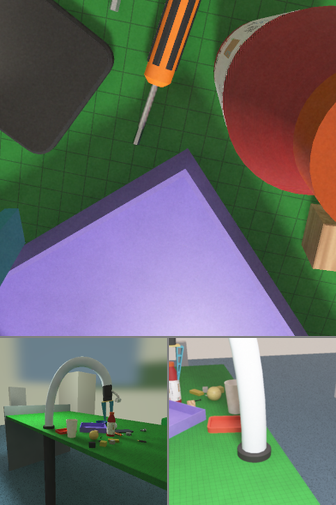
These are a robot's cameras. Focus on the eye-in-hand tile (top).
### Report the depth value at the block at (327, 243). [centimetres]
Approximately 21.4 centimetres.

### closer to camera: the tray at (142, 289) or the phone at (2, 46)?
The phone.

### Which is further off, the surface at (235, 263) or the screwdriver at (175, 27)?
The surface at (235, 263).

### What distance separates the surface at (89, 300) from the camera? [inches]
Approximately 10.5 inches.

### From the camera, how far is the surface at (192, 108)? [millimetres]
Approximately 224 millimetres.

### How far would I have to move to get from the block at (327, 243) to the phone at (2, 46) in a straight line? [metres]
Approximately 0.199 metres.

